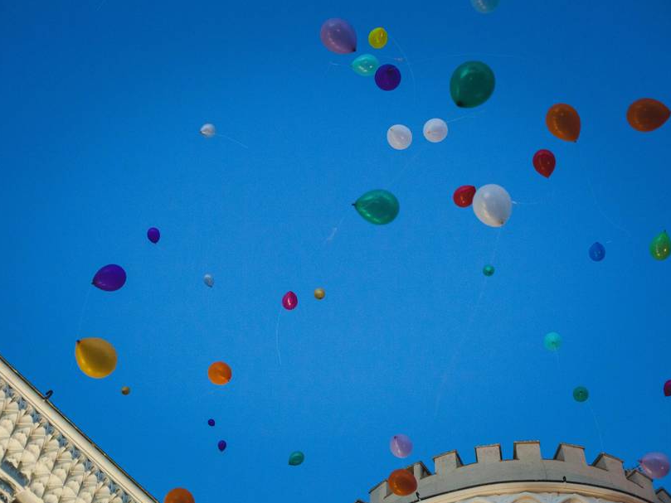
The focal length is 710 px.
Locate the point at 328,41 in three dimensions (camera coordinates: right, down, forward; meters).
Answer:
(-0.12, -3.24, 10.93)

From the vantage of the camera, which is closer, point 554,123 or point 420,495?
point 554,123

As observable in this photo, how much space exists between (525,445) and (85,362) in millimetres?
7637

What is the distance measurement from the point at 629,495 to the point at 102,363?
8592 mm

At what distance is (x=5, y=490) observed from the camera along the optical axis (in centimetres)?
1059

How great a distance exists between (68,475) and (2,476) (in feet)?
3.63

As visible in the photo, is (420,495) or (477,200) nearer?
(477,200)

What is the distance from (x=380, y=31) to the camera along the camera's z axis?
11549 millimetres

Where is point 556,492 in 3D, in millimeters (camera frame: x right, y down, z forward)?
(3592, 3913, 11548)

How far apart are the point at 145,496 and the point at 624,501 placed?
316 inches

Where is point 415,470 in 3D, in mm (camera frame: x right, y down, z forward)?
(1491, 4056, 13166)

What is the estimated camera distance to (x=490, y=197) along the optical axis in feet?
33.7

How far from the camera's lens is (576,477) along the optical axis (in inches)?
476

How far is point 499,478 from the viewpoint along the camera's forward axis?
1205cm

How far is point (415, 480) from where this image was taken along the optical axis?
36.9 ft

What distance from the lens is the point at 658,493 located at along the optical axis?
41.7 ft

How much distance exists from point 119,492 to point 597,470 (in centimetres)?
824

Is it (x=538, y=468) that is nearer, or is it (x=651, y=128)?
(x=651, y=128)

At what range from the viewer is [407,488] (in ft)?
36.7

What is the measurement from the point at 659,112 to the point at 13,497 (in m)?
11.1

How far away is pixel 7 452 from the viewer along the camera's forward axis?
10.8 metres
